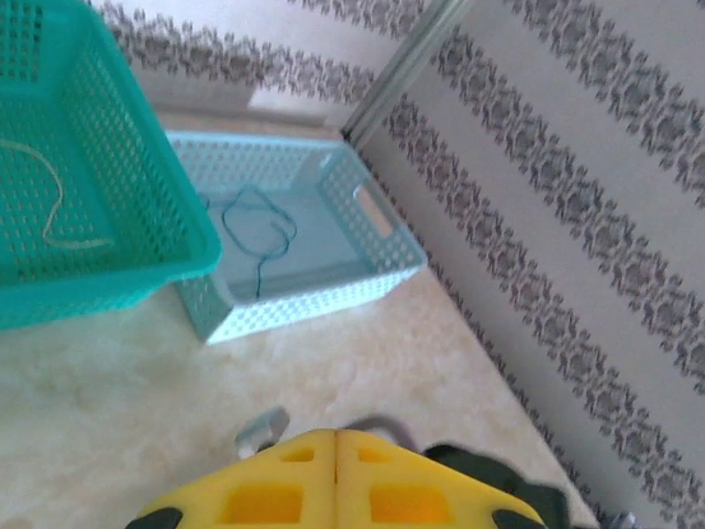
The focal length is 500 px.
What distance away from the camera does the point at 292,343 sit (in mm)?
529

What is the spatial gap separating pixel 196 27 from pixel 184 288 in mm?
344

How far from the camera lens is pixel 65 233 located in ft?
1.468

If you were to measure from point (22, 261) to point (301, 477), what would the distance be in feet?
1.423

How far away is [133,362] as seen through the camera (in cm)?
41.7

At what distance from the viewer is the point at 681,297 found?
61.7cm

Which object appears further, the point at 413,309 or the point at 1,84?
the point at 413,309

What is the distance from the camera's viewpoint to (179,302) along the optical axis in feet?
1.570

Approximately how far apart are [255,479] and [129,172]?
45.4 cm

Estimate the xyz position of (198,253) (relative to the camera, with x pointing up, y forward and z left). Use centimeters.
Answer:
(0.9, 40.6, 12.6)

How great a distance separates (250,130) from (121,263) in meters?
0.343

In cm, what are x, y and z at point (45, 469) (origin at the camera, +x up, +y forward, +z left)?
(-14.3, 33.5, 21.4)

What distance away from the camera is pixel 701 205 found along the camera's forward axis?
0.594 metres

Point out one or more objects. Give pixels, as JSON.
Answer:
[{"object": "blue wire", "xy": [259, 231]}, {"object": "pale wire", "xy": [59, 195]}]

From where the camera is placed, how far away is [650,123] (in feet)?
2.038

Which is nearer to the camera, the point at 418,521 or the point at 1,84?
the point at 418,521

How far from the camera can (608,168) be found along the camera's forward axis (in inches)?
25.96

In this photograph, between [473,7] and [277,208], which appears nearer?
[277,208]
